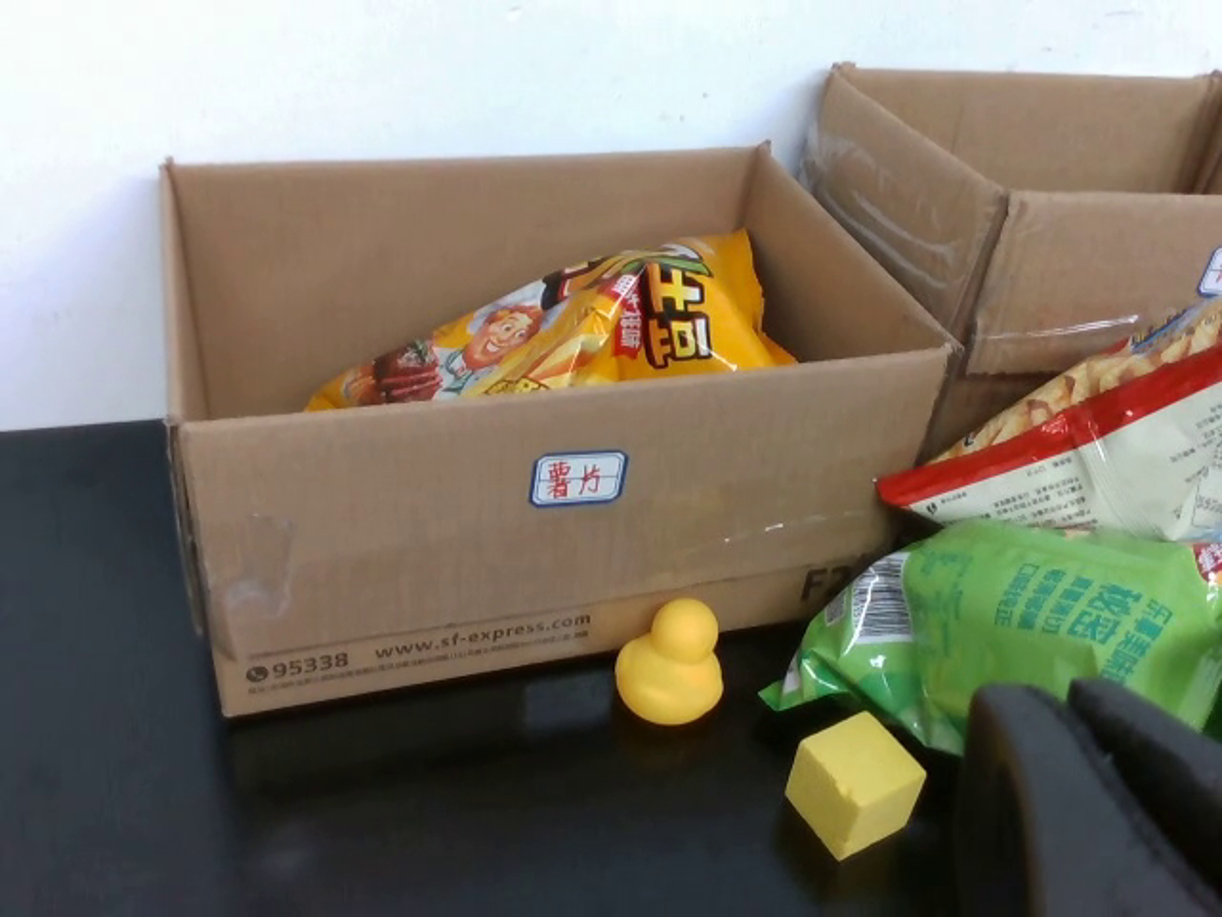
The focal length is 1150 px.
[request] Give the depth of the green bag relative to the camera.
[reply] 0.43 meters
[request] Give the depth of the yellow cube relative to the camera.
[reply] 0.45 meters
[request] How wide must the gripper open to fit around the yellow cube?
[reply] 0.05 meters
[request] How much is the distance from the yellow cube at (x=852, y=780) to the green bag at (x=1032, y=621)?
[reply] 0.09 meters
